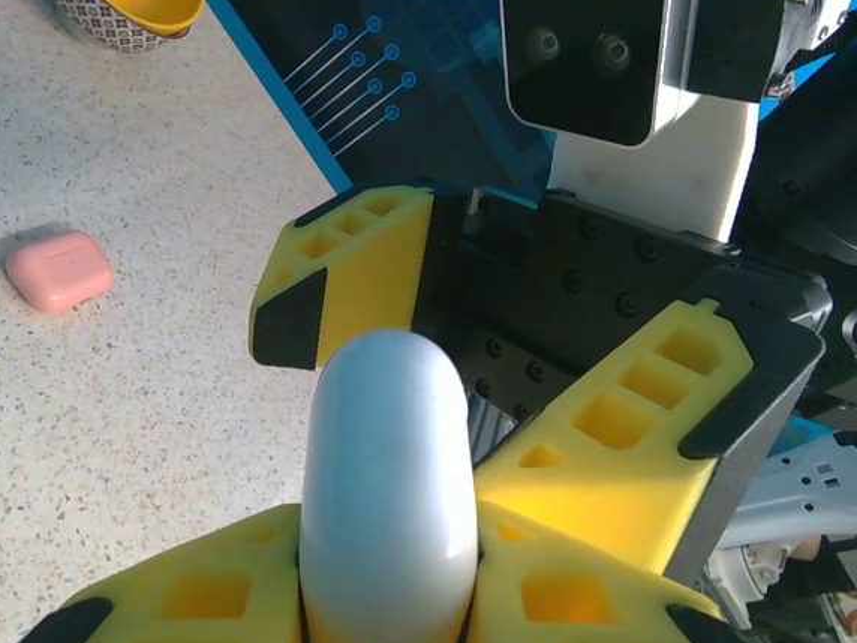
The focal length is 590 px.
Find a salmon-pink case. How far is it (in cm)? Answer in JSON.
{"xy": [60, 269], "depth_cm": 34.6}
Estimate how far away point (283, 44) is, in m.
0.715
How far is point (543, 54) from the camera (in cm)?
14.0
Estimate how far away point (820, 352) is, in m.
0.102
